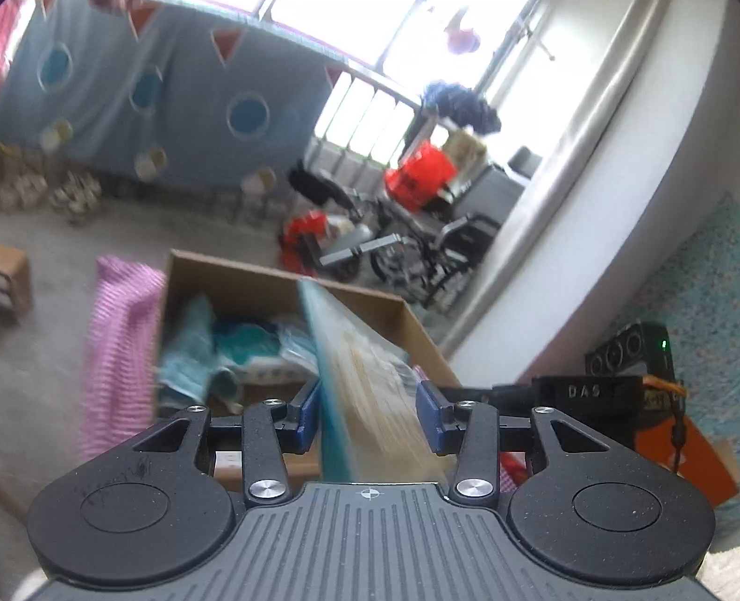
Could you check if the point at <185, 174> is closer to the camera than 20 in? Return a boolean.

False

What's the depth of the point at <531, 231> in this frame in inches? Number only.

41.4

Compared with the point at <165, 447>, is the point at <467, 286> farther from the camera? Return a boolean.

True

What's the distance to the point at <544, 353> from the camera position in inches? Number only.

39.4

